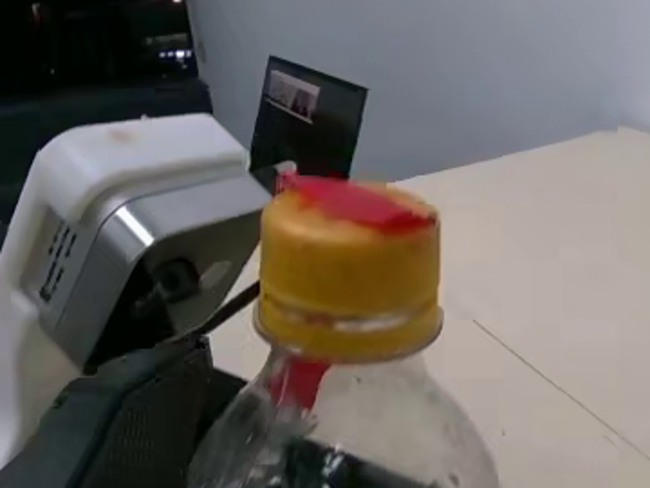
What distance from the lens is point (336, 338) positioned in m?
0.105

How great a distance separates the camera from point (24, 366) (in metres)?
0.153

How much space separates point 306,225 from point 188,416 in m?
0.031

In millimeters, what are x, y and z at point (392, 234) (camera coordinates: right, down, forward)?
(10, -1, 100)

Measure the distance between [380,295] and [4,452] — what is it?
4.27 inches

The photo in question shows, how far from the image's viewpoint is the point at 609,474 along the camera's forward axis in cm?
34.4

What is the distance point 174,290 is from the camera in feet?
0.435

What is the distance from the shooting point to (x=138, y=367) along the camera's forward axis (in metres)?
0.083

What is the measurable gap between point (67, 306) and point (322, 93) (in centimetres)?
85.3

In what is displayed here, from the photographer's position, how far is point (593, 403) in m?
0.398

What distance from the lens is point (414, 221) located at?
0.103 meters

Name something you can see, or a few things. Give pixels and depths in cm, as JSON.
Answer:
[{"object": "yellow cap", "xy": [347, 270], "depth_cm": 10.0}]

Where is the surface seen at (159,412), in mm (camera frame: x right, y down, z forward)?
(-19, 20, 84)

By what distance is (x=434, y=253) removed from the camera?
0.108m
